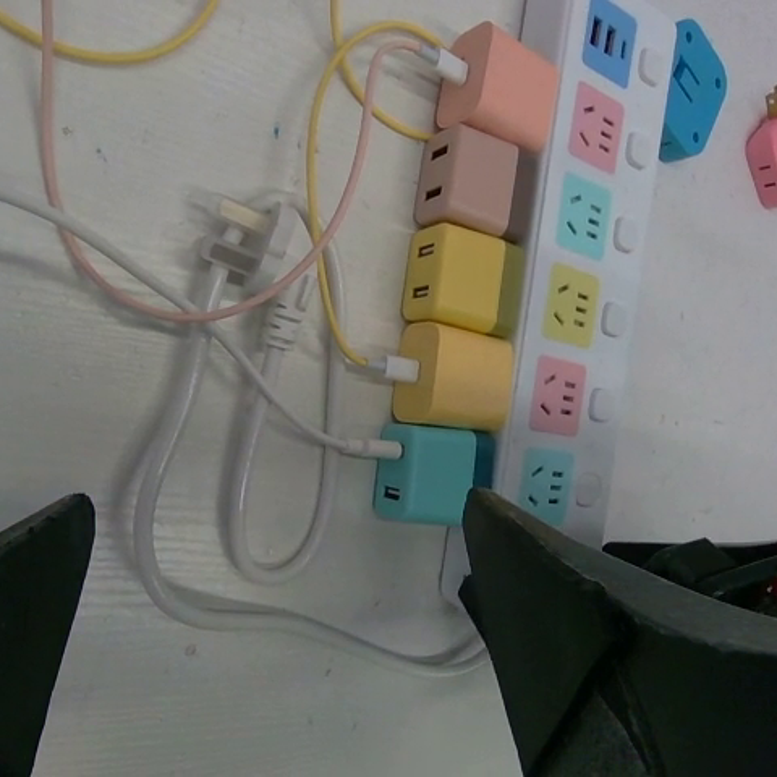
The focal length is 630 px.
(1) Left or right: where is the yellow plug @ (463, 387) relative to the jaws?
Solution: The yellow plug @ (463, 387)? right.
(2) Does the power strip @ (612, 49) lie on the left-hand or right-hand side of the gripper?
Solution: Right, I think.
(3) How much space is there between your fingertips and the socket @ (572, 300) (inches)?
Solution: roughly 7.8 inches
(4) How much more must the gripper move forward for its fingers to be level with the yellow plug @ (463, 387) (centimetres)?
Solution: The yellow plug @ (463, 387): 9.3 centimetres.
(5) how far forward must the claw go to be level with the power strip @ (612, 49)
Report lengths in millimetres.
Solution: 230 millimetres from the fingertips.
